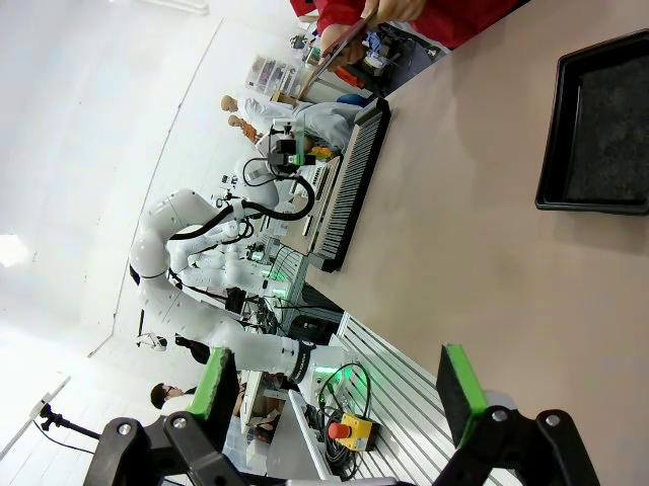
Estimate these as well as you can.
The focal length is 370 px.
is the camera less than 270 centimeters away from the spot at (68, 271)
No

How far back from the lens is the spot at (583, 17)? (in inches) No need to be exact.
12 inches

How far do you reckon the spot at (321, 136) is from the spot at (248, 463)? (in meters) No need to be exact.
2.21 meters

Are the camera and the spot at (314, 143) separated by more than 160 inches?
No

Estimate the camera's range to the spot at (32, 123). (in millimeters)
3862 millimeters

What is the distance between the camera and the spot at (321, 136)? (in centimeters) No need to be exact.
236 centimeters

